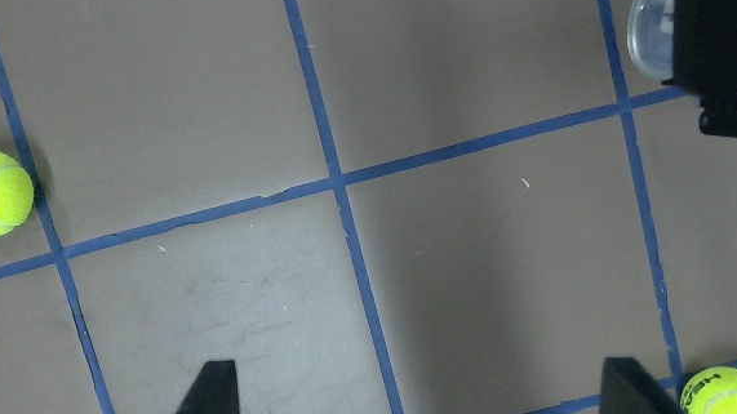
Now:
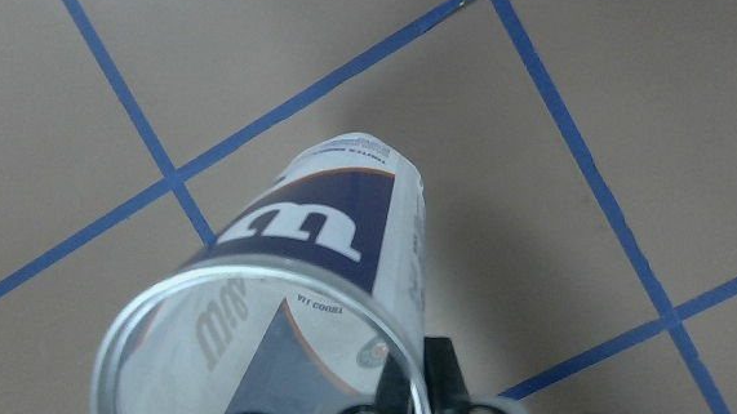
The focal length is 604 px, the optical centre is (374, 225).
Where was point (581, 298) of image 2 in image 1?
[564, 74]
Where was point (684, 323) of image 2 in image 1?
[633, 112]
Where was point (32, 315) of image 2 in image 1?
out of view
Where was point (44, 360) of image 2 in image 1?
[83, 17]
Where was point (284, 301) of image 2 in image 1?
out of view
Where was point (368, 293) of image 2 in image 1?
out of view
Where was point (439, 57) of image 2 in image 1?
out of view
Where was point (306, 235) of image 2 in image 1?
out of view
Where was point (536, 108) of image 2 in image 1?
out of view
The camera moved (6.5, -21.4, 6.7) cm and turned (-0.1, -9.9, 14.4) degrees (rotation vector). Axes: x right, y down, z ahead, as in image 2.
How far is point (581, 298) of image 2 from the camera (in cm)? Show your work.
Same point in image 1: (564, 74)
Lens distortion: small
With the camera's turn undone = (564, 74) rotated by (0.1, 9.9, -14.4) degrees = (637, 4)
Shift in y = 4 - 298 = -294 px
Pixels from centre = 4 - 225 = -221 px
Depth = (focal length · move down - pixels from centre · move ahead) / shift = (604 · (-21.4) - (-221) · 6.7) / (-294) = (-12925.6 - (-1480.7)) / (-294) = -11444.9 / (-294) = 38.9 cm
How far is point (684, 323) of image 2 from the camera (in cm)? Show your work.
Same point in image 1: (633, 112)
Lens distortion: small
With the camera's turn undone = (633, 112) rotated by (0.1, 9.9, -14.4) degrees = (725, 20)
Shift in y = 20 - 323 = -303 px
Pixels from centre = 20 - 225 = -205 px
Depth = (focal length · move down - pixels from centre · move ahead) / shift = (604 · (-21.4) - (-205) · 6.7) / (-303) = (-12925.6 - (-1373.5)) / (-303) = -11552.1 / (-303) = 38.1 cm
